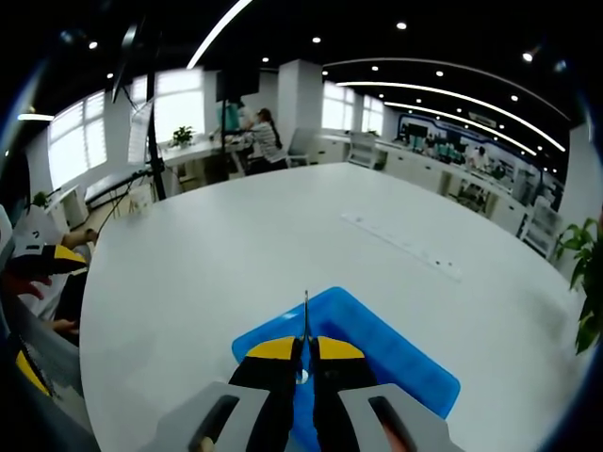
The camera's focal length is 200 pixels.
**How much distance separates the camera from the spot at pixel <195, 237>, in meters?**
0.352 meters

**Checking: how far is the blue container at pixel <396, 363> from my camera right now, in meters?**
0.148 meters

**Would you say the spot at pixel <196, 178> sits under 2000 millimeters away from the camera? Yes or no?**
no

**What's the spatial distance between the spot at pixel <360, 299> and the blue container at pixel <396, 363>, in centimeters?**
10.9 centimeters

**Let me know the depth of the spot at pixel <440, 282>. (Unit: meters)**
0.274 meters

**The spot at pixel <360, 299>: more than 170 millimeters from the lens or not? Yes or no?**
yes

